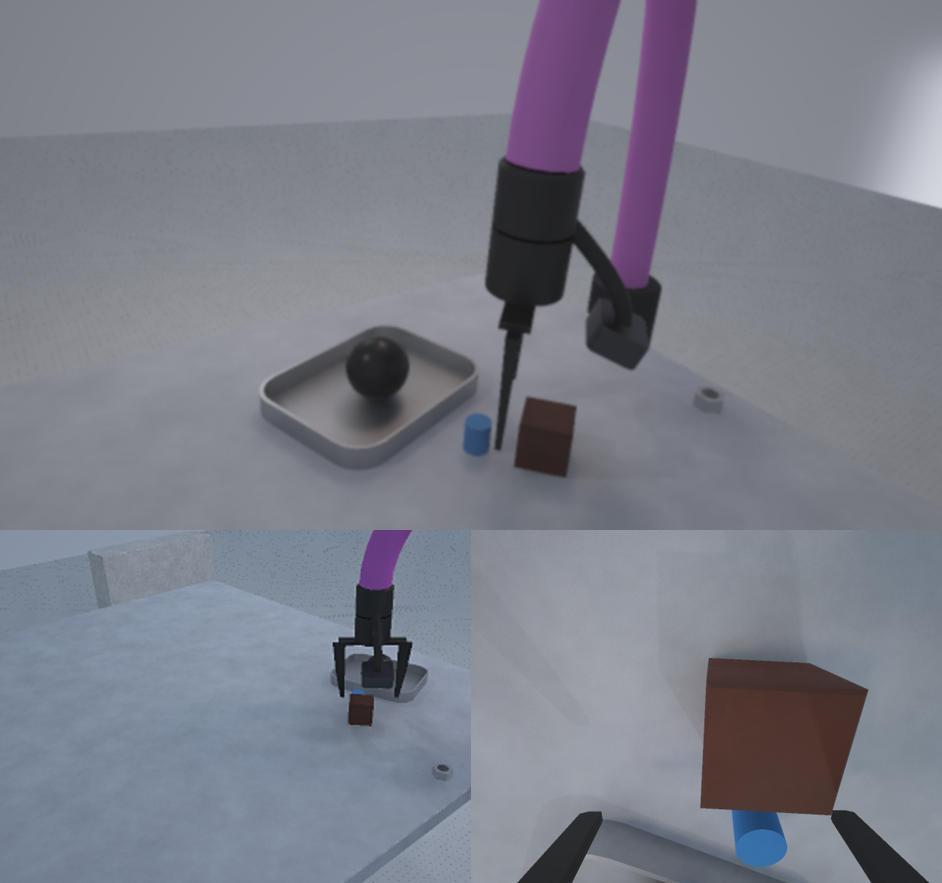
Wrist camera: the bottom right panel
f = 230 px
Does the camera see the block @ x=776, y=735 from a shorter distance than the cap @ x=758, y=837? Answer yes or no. Yes.
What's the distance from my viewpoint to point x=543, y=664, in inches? 4.0 in.
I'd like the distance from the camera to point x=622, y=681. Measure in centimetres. 10.4 cm.
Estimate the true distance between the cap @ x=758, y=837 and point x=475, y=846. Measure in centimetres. 17.0 cm.
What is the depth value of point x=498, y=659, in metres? 0.102 m.
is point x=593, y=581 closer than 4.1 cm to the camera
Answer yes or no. No.
